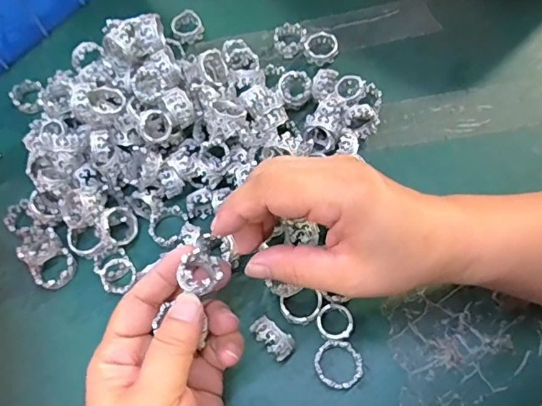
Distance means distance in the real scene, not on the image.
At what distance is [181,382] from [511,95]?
12.56 inches

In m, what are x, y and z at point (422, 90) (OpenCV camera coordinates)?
(0.121, -0.089, 0.377)

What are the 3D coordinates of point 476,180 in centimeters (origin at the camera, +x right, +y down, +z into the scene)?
(14.7, -1.6, 34.0)

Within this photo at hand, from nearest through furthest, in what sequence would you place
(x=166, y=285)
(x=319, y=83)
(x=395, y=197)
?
1. (x=395, y=197)
2. (x=166, y=285)
3. (x=319, y=83)

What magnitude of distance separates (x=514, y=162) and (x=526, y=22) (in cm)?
14.0

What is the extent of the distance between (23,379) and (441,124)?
1.116 feet

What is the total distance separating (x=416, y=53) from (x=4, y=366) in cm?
38.2

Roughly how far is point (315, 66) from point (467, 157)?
0.462 feet

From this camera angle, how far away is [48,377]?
30.2 centimetres

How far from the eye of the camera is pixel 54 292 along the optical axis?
0.327m

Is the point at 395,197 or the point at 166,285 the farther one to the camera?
the point at 166,285

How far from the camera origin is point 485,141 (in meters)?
0.353

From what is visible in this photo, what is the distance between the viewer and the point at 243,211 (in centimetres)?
22.5

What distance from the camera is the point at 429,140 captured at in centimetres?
35.6

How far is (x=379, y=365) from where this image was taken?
29.1cm

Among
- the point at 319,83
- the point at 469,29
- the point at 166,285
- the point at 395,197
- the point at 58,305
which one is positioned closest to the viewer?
the point at 395,197

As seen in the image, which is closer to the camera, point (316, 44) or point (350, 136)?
point (350, 136)

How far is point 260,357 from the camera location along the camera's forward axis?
29.6cm

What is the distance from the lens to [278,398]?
0.930 ft

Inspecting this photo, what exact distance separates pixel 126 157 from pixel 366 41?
0.222 m

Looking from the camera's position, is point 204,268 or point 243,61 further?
point 243,61

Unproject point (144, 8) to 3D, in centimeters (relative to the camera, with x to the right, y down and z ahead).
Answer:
(-12.0, -18.5, 45.0)

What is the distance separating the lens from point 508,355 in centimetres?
28.8
